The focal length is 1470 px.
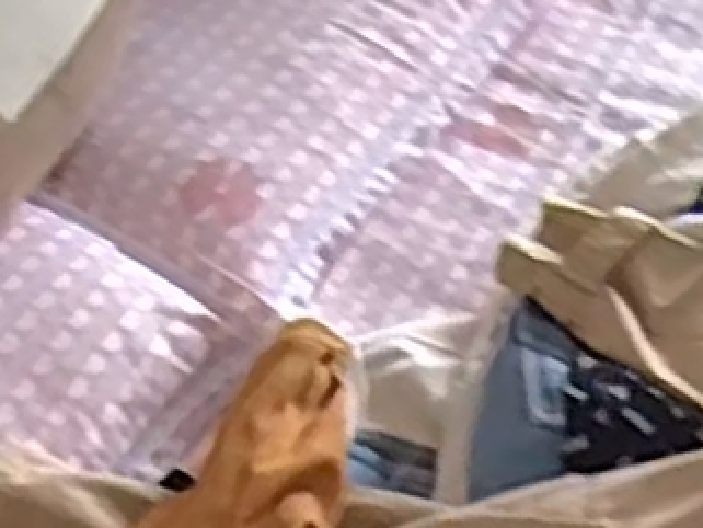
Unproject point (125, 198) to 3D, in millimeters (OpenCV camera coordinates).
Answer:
(-188, -55, 1222)

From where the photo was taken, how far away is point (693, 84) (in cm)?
141.0

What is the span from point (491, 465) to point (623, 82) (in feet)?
1.82

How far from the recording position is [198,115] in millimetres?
1281

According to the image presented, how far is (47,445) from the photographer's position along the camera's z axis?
3.549 feet

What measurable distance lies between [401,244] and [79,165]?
28.9cm

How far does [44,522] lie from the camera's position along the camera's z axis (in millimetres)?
1017

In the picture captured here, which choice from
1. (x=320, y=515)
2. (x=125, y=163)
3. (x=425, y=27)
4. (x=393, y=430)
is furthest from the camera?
(x=425, y=27)

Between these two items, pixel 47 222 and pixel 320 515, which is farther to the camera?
pixel 47 222

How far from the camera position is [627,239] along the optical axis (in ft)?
3.53

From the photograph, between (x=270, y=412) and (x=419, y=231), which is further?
(x=419, y=231)

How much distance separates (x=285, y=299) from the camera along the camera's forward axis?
121.0 centimetres

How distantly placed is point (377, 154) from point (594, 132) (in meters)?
0.21

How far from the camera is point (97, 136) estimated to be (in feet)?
4.11

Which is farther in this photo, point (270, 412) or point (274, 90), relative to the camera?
point (274, 90)

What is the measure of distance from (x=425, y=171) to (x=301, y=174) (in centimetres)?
13.6

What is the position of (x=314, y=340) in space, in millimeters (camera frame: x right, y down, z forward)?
(-27, 56, 1079)

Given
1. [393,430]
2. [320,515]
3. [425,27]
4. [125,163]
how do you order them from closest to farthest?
[320,515], [393,430], [125,163], [425,27]

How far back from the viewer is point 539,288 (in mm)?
1075

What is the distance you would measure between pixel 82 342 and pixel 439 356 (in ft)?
0.90

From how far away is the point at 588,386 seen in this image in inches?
39.09

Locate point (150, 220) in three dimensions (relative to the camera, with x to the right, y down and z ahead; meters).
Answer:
(-0.166, -0.036, 1.209)

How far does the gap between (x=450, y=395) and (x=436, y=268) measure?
0.650 feet
